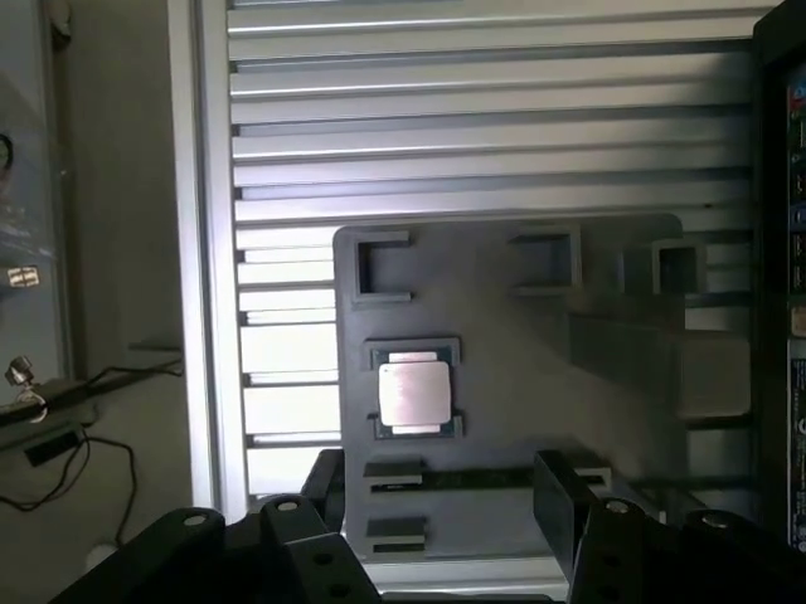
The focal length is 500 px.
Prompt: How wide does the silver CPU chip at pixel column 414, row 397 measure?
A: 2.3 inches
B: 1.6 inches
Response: B

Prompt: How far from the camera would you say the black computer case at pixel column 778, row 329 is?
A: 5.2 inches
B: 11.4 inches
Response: B

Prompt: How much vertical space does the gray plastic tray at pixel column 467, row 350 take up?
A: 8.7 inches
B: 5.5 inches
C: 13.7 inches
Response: B

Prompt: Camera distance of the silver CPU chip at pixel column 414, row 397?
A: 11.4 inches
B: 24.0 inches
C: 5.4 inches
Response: A

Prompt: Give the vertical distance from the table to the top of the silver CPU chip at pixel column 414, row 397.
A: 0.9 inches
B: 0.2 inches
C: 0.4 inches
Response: A

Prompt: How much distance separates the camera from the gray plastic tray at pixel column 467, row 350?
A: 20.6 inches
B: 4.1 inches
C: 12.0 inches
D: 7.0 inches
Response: C

